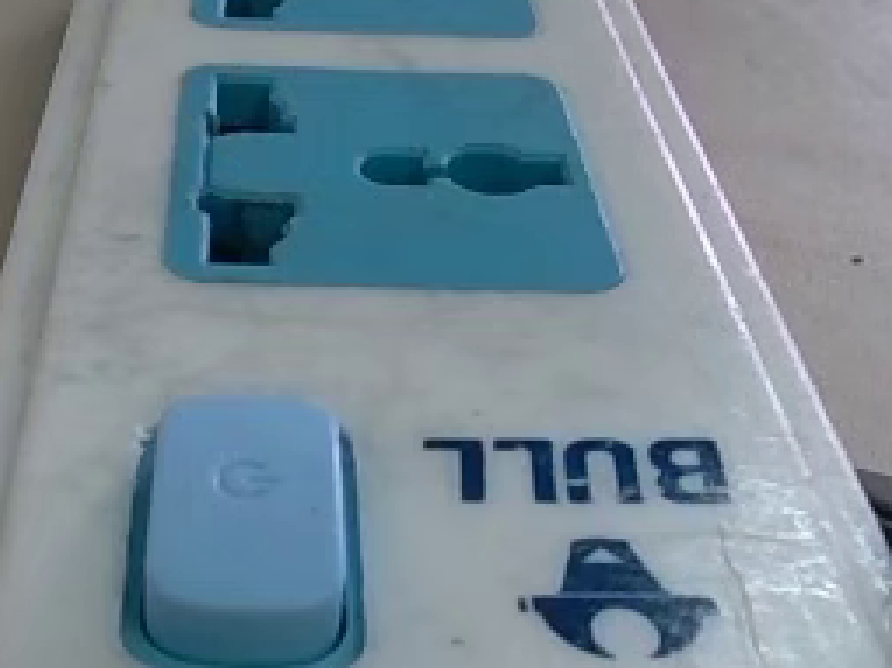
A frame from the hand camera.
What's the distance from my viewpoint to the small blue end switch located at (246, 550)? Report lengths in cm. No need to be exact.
7
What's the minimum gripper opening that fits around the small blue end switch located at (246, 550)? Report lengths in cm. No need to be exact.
1
